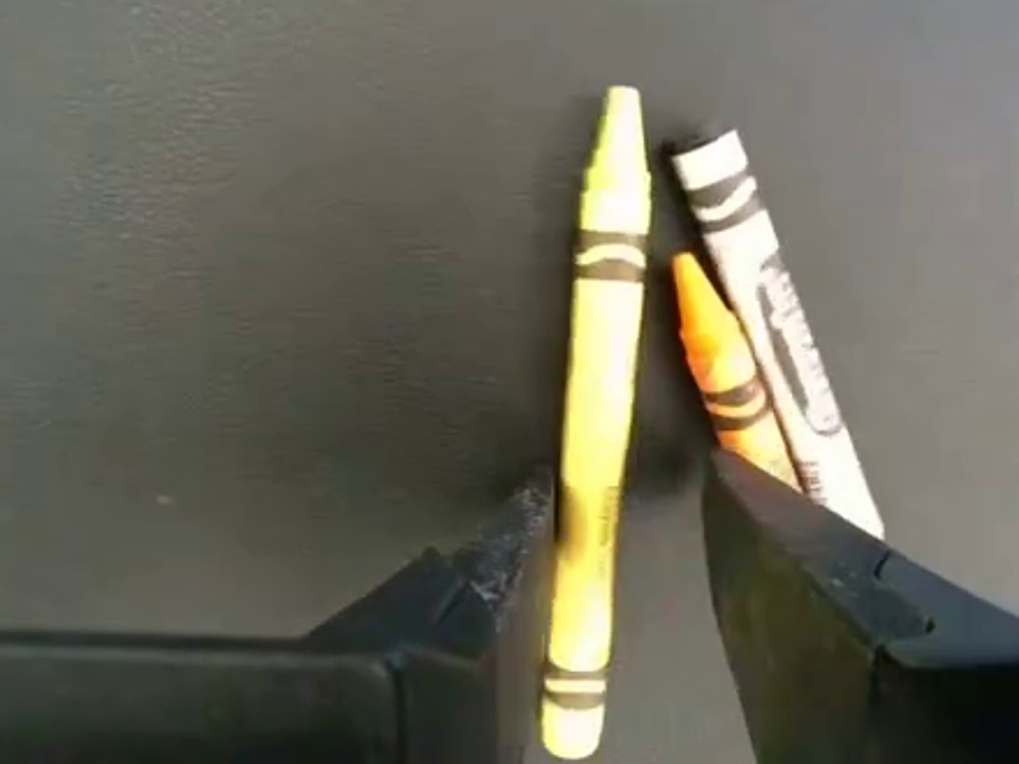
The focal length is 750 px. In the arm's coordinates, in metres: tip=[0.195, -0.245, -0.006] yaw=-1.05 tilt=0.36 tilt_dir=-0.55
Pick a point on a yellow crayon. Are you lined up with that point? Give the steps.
Yellow crayon: at (596, 371)
Going straight down, the gripper lands at: (608, 485)
Error right in the picture ≈ -0.006 m
Error up in the picture ≈ 0.018 m
Picture right, in the arm's axes = (cos(yaw), sin(yaw)) = (cos(-1.05), sin(-1.05)) = (0.498, -0.867)
Picture up, in the arm's axes = (-sin(yaw), cos(yaw)) = (0.867, 0.498)
Move = error right × picture right + error up × picture up = -0.006 × (0.498, -0.867) + 0.018 × (0.867, 0.498) = (0.013, 0.014) m
Goal = tip + move = (0.195, -0.245) + (0.013, 0.014) = (0.208, -0.231) m
Length of the move = √(0.013² + 0.014²) = 0.019 m
Lined up (within 0.02 m)? 0.019 < 0.02, so yes
